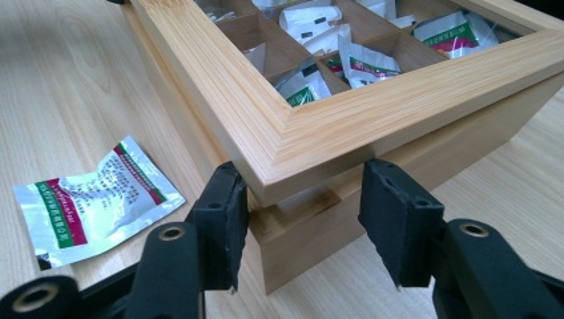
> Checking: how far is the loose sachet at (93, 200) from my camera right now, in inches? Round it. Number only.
7
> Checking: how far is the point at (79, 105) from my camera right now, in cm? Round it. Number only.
25
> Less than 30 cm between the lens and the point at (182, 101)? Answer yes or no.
yes
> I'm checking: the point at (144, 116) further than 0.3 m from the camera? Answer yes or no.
no
